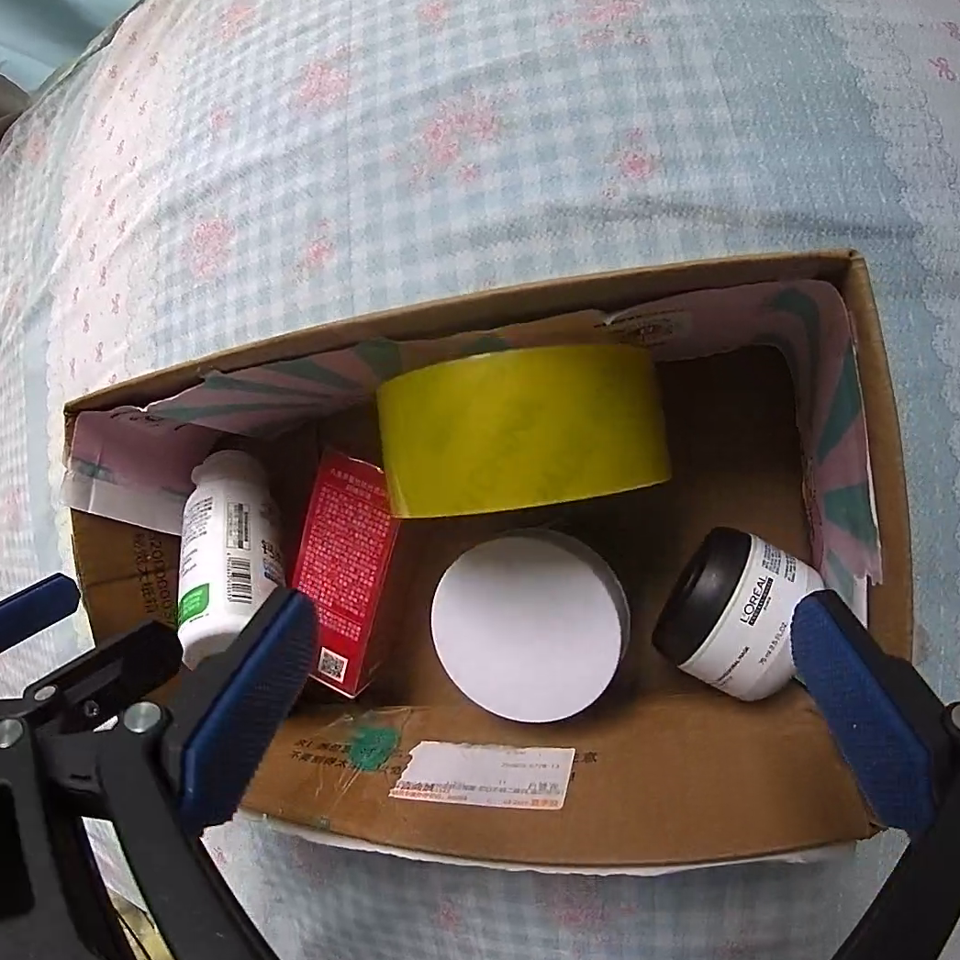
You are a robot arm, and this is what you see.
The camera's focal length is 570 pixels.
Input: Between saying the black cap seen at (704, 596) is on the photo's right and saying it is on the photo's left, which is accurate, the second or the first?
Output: the first
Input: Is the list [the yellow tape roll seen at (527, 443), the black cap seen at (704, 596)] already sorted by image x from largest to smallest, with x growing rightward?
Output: no
